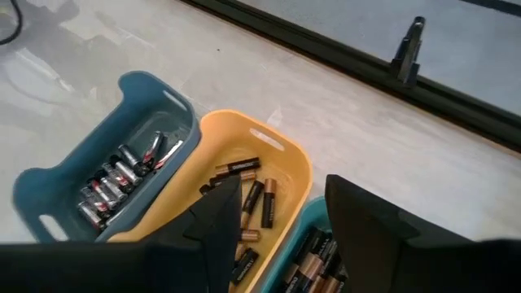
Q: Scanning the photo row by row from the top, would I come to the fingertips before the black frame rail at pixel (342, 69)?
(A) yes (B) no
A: B
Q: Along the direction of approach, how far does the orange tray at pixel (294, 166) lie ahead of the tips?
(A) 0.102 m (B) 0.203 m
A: A
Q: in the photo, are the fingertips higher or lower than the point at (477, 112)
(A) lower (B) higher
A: A
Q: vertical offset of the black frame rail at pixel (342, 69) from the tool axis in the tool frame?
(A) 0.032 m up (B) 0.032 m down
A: A
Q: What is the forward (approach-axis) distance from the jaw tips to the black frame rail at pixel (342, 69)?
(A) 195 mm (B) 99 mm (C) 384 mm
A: A
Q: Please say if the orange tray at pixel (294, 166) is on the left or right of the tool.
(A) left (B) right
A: B
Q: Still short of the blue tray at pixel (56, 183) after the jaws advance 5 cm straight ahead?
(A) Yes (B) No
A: A
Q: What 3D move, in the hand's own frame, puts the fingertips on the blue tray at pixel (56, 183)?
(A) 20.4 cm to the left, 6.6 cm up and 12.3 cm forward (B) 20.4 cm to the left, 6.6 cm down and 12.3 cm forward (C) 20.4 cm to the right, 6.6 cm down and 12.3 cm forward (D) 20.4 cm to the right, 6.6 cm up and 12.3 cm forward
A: B
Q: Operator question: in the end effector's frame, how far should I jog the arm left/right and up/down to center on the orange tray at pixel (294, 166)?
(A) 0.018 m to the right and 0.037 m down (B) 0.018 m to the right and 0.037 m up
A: A
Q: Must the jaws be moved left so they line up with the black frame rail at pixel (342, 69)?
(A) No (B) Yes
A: A
